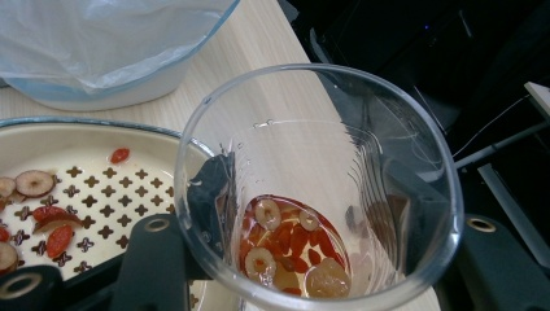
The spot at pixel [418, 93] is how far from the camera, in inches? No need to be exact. 84in.
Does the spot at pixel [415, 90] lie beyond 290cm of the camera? No.
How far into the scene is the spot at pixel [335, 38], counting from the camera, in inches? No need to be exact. 69in.
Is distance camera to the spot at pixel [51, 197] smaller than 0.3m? Yes.
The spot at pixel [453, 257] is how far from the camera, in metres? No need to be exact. 0.06m.
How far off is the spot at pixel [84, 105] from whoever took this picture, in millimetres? 280mm.
